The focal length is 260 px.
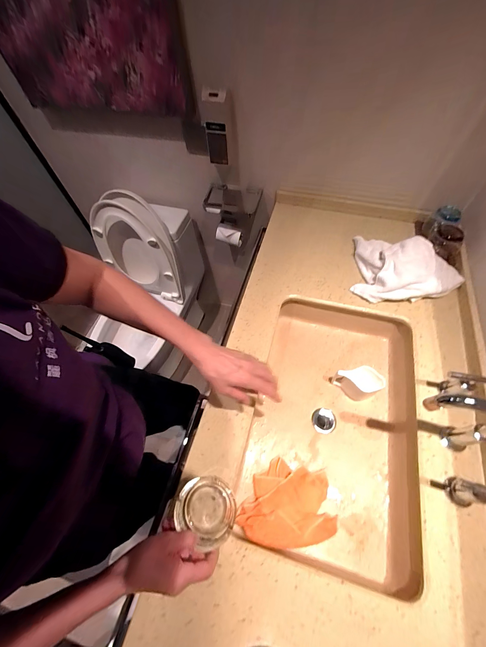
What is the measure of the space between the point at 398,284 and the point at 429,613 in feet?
2.140

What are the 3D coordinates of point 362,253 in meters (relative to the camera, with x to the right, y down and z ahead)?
(0.359, -0.210, 0.781)

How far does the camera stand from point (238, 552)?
472mm

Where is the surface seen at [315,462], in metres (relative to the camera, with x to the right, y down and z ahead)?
(0.176, 0.340, 0.636)

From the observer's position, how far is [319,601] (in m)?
0.438

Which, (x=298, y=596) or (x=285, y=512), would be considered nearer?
(x=298, y=596)

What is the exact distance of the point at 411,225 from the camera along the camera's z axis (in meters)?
0.883

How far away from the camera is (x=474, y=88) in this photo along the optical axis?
27.36 inches

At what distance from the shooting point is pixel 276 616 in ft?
1.412

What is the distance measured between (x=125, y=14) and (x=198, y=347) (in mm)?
864

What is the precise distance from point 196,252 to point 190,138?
57.4 centimetres

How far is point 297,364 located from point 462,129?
0.881 meters

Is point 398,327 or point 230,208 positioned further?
point 230,208

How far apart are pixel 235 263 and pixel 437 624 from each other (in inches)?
50.05

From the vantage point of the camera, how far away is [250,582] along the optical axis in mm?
452

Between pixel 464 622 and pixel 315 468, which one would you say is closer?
pixel 464 622

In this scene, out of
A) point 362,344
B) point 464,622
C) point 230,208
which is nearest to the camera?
point 464,622

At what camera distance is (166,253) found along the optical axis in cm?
105.2

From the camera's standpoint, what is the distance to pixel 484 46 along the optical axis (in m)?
0.606

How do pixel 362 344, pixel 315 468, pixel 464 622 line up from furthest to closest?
1. pixel 362 344
2. pixel 315 468
3. pixel 464 622

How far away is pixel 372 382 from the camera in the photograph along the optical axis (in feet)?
2.101

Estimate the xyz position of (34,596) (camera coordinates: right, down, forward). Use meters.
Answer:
(-0.282, 0.369, 0.353)

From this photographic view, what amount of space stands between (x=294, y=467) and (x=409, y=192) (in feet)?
3.577
